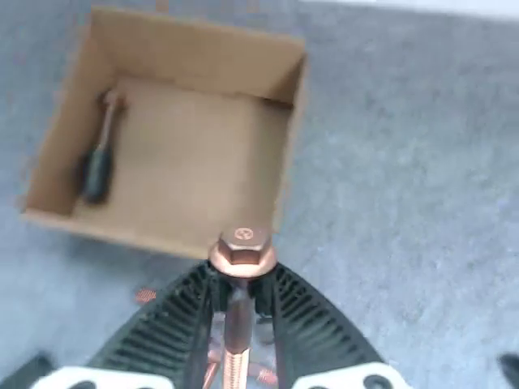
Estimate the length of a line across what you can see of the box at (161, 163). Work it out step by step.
True span ≈ 14.8 cm
Endpoints: (146, 247), (188, 21)
Span in the image = sqrt((188 - 146)^2 + (247 - 21)^2) = 230 px
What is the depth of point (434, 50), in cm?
29.2
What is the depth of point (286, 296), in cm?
10.4
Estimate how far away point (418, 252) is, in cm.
26.0
